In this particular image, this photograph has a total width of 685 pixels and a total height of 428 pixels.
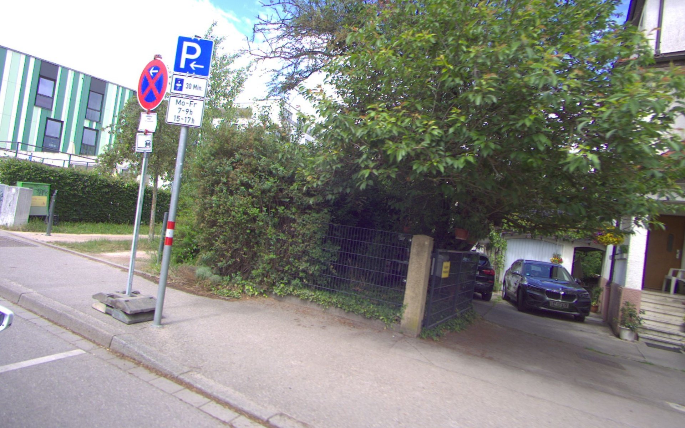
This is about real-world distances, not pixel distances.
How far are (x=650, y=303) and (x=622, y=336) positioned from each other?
153cm

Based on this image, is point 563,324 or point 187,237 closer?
point 187,237

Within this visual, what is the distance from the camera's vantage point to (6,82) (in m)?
28.6

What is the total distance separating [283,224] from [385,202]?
6.49 metres

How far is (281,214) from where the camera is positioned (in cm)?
595

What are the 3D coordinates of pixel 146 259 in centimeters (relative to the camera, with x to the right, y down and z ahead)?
(-451, 78, 805)

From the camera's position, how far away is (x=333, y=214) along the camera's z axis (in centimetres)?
728

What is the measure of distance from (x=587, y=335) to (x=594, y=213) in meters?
4.27

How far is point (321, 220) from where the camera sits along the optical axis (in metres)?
6.23

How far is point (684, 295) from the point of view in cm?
939

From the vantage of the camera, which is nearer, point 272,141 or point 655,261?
point 272,141

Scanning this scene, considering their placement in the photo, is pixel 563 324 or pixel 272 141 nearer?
pixel 272 141

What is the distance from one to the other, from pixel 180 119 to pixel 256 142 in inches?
75.0

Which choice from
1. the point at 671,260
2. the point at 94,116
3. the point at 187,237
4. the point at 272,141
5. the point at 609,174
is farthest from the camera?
the point at 94,116

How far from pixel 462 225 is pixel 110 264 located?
678cm

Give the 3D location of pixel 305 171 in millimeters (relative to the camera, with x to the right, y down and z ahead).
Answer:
(-670, -859, 6048)

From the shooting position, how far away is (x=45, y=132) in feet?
100

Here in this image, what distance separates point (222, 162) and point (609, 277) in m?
13.7

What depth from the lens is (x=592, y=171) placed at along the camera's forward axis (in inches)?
121

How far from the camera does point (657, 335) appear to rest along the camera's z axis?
8.23 m

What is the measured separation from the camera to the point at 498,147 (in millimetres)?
3637

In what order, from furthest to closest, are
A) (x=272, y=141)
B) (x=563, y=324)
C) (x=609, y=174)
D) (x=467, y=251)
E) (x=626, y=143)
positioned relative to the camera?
(x=563, y=324)
(x=467, y=251)
(x=272, y=141)
(x=609, y=174)
(x=626, y=143)

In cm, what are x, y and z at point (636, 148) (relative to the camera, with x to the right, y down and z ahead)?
(276, -68, 332)
